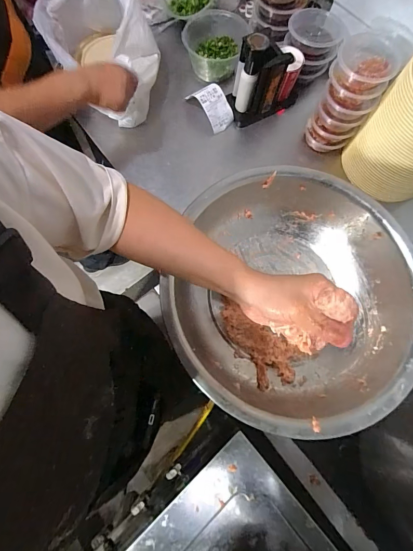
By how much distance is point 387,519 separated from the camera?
0.795m

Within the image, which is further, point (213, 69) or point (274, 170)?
point (213, 69)

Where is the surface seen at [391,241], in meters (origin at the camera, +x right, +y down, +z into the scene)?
(0.287, -0.058, 0.516)

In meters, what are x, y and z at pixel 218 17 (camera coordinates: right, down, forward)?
(0.027, -0.555, 0.626)

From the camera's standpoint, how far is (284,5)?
1.911ft

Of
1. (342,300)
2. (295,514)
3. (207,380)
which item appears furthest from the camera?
(295,514)

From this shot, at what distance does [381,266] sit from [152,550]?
1.906ft

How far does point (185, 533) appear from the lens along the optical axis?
584mm

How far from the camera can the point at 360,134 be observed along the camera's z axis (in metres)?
0.566

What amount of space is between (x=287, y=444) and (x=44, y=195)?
0.855 meters

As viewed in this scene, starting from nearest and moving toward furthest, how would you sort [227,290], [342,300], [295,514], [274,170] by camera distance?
1. [342,300]
2. [227,290]
3. [274,170]
4. [295,514]

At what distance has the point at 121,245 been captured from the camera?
1.164ft

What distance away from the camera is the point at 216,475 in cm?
60.0

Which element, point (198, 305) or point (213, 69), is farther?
point (213, 69)

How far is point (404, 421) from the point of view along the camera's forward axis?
79.1cm

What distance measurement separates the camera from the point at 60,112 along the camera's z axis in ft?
1.480

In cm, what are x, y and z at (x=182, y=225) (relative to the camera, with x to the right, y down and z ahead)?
(-2.8, -6.0, 36.3)

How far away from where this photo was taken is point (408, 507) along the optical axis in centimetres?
76.1

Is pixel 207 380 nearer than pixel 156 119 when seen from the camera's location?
Yes

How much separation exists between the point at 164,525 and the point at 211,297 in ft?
1.223

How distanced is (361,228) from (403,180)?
0.392 feet

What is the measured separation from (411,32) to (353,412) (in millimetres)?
614

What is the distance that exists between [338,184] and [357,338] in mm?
246
